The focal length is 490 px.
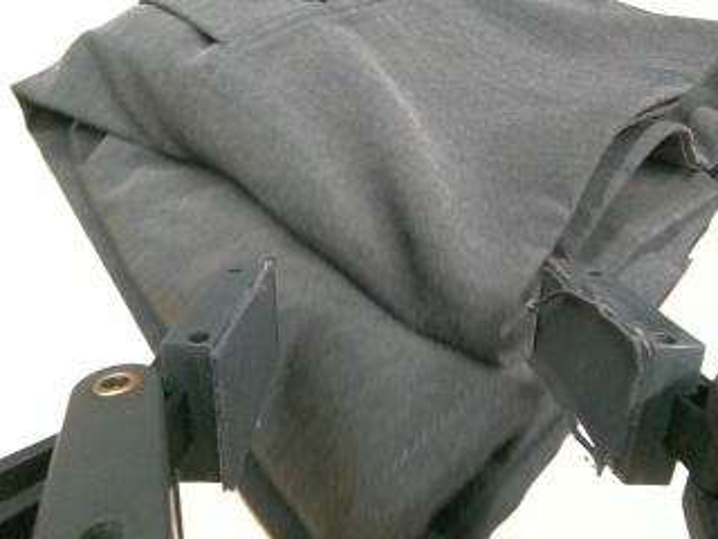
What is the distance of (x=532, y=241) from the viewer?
4.82 inches

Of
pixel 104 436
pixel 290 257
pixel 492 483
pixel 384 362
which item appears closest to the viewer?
pixel 104 436

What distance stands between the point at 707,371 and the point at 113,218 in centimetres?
21.2

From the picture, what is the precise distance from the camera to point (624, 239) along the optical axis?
6.26 inches

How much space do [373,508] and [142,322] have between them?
0.09 metres

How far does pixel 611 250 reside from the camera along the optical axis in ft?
0.51

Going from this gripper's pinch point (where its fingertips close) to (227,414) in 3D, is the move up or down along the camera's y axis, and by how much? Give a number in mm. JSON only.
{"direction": "down", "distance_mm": 19}

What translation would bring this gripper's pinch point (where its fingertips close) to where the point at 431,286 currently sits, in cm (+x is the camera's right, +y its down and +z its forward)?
(0.6, 0.2, 1.0)

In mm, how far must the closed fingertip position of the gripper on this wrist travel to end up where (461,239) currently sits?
22

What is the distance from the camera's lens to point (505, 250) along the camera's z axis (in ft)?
0.39

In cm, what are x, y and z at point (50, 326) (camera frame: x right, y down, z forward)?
(-9.6, 1.8, 15.2)

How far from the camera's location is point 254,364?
3.35 inches

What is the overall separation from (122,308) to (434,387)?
0.348 feet

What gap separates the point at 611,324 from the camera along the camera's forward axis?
0.07m

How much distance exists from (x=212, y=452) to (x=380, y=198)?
0.278ft

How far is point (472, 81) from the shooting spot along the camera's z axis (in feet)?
0.58

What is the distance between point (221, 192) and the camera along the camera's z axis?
6.32 inches

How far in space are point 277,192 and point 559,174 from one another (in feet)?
0.27

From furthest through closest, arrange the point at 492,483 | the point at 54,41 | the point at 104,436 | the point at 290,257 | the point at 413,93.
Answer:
the point at 54,41 → the point at 413,93 → the point at 290,257 → the point at 492,483 → the point at 104,436

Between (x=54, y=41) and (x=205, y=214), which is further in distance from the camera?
(x=54, y=41)

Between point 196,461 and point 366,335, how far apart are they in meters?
0.06

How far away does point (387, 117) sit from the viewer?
14.7 cm

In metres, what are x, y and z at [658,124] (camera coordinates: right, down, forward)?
(0.097, -0.047, 0.154)

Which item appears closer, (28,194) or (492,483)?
(492,483)

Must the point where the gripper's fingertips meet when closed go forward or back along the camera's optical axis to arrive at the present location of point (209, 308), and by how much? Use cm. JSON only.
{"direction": "back", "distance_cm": 3.3}

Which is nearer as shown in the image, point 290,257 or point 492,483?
point 492,483

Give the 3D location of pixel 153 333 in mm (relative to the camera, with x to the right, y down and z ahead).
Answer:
(-62, 19, 147)
